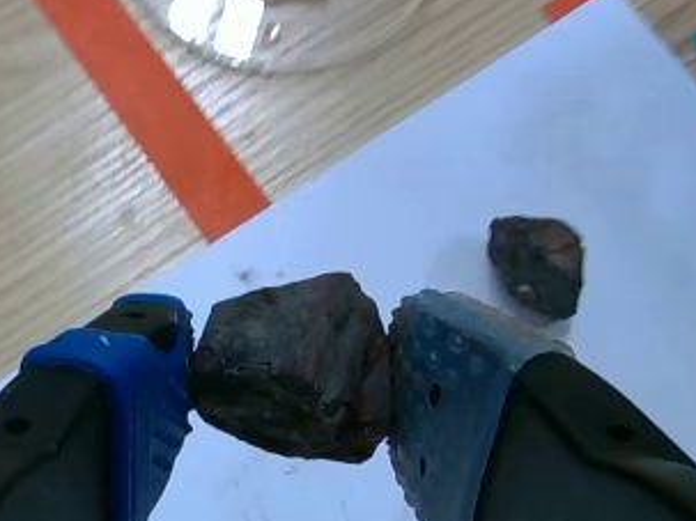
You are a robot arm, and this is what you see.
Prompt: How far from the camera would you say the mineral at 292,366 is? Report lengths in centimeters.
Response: Estimated at 12.1cm.

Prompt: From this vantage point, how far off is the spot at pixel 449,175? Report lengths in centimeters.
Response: Roughly 24.8cm.

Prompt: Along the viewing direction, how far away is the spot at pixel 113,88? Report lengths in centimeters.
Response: Roughly 24.2cm from the viewpoint.

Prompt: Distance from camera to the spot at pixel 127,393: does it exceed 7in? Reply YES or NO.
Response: NO

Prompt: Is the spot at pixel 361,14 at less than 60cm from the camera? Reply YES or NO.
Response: YES

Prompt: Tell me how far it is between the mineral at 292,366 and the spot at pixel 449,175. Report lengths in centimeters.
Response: Close to 13.7cm.

